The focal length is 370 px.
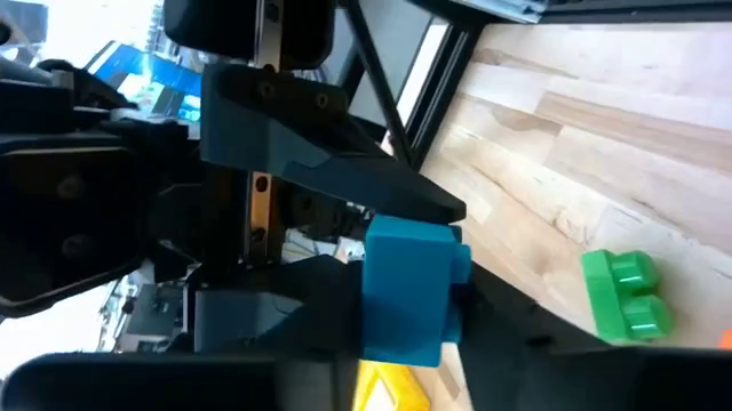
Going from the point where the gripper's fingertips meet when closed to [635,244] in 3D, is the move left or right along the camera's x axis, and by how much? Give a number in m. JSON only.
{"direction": "right", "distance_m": 0.189}

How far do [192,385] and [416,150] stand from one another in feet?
1.855

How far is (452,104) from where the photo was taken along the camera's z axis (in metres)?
0.555

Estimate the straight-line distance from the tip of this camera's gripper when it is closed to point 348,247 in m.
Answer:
0.543

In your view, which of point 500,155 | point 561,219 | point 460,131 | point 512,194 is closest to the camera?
point 561,219

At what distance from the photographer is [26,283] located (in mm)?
101

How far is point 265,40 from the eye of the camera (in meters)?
0.127

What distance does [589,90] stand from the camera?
342 millimetres

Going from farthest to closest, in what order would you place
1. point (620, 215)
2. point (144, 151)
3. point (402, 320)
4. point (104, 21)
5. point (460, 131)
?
point (104, 21) → point (460, 131) → point (620, 215) → point (144, 151) → point (402, 320)

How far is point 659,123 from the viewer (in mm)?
280

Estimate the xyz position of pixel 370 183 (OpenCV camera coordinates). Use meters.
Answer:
(0.000, -0.007, 0.098)

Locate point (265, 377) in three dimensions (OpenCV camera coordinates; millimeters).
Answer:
(-10, 16, 36)

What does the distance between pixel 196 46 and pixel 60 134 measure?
4.9 cm

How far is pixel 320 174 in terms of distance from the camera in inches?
4.11

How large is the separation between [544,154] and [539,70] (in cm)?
10.6

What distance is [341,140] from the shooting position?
4.85 inches

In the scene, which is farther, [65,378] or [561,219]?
[561,219]

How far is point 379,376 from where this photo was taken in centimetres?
48.0

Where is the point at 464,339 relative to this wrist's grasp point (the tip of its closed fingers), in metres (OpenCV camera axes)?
(0.012, 0.012, -0.023)

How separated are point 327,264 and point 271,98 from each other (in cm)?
6.9

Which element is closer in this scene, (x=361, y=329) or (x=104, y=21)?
(x=361, y=329)

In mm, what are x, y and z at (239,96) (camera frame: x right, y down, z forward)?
(-38, -33, 109)

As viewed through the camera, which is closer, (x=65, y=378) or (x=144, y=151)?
(x=65, y=378)

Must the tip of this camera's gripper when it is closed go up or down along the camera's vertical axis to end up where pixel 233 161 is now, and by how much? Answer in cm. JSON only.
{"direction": "up", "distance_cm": 3.3}

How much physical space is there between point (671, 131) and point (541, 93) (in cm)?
14.9

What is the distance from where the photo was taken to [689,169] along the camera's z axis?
0.255 m
